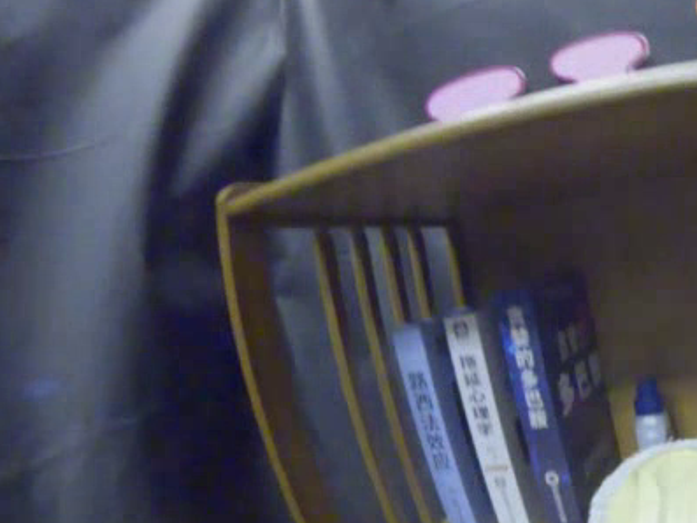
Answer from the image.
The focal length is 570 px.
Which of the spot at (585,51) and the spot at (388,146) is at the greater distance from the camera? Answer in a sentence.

The spot at (585,51) lies farther out.

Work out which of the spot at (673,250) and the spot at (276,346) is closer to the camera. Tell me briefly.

Looks like the spot at (276,346).

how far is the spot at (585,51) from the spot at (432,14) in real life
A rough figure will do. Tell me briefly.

Somewhere around 271 millimeters.

